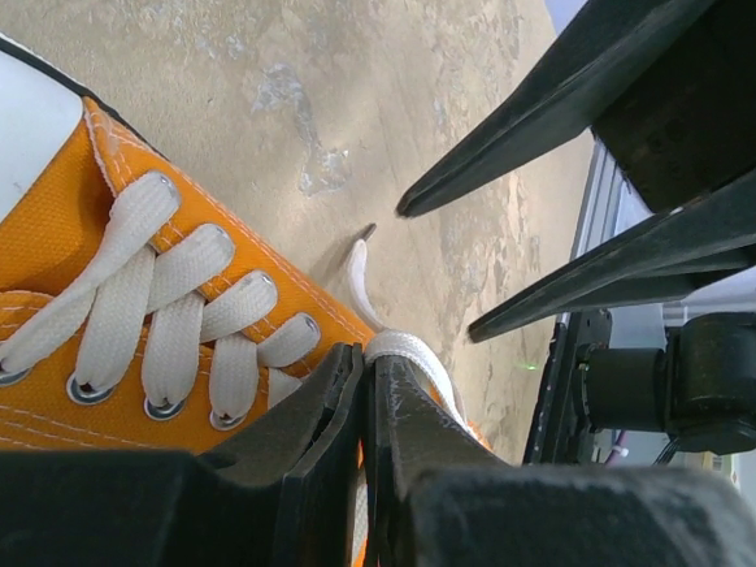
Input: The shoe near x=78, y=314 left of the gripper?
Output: Yep.
